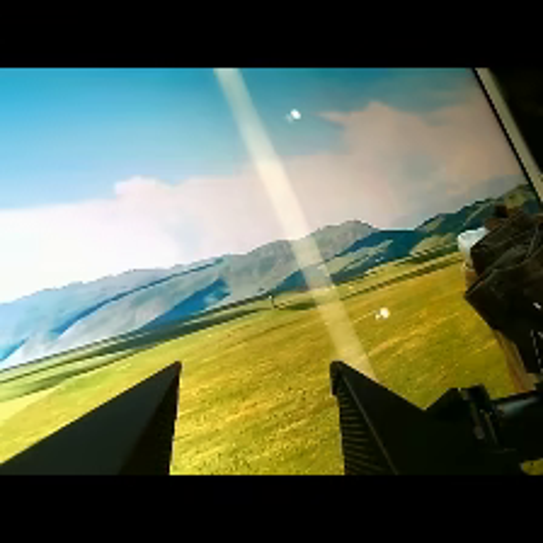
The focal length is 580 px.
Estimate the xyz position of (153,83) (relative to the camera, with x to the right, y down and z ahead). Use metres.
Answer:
(-0.114, -0.228, 0.670)

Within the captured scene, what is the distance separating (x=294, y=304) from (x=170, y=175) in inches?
7.88

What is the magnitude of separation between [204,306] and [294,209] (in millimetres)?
184

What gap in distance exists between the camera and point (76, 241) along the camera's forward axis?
22.56 inches

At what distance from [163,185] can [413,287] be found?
353mm

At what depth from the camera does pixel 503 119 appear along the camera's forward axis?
39.72 inches

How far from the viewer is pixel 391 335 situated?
0.718m

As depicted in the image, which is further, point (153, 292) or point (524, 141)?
point (524, 141)

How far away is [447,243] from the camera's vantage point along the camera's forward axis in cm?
82.8

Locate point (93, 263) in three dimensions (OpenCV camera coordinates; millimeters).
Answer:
(-157, -18, 572)

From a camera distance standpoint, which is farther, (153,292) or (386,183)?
(386,183)

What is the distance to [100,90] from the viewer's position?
0.634m

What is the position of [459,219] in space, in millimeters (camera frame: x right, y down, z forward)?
(304, -92, 860)

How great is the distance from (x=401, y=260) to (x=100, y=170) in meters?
0.402

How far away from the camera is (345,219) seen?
75.0 centimetres

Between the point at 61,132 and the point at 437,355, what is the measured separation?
0.519 m

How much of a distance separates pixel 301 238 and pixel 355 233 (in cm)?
8.6

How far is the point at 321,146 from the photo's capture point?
0.773 metres

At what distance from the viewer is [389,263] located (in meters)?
0.760

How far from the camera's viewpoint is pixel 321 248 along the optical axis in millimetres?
713

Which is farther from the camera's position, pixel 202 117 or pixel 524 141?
pixel 524 141
